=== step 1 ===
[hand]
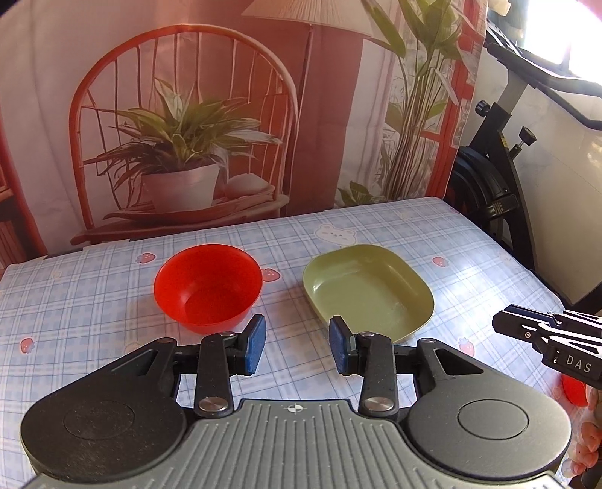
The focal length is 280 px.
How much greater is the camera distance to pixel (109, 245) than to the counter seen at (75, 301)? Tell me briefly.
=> Roughly 8.5 cm.
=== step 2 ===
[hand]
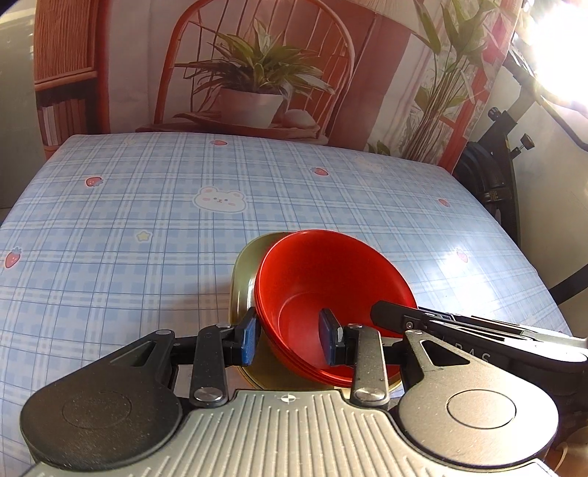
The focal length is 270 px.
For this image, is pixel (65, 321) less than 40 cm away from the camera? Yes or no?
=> yes
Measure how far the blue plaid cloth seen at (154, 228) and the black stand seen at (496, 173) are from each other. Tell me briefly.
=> Just about 90.8 cm.
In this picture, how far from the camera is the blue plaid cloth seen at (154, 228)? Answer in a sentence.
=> I'd estimate 25.0 cm.
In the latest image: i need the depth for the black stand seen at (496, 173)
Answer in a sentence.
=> I'd estimate 65.2 cm.
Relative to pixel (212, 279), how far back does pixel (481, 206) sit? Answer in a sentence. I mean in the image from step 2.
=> It's 27.0 cm farther away.
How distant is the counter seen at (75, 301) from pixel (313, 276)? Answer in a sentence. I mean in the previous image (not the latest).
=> It's about 29.4 cm.
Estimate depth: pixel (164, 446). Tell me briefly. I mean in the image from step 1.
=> Looks like 4.2 cm.
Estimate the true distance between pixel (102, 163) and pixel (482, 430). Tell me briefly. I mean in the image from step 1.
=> About 47.9 cm.
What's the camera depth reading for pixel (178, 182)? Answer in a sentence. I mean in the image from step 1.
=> It's 41.5 cm away.
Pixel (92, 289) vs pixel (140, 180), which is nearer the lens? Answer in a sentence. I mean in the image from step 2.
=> Pixel (92, 289) is in front.
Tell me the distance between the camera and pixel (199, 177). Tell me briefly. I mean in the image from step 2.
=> Estimated at 32.4 cm.
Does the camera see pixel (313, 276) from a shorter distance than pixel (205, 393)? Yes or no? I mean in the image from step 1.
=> no
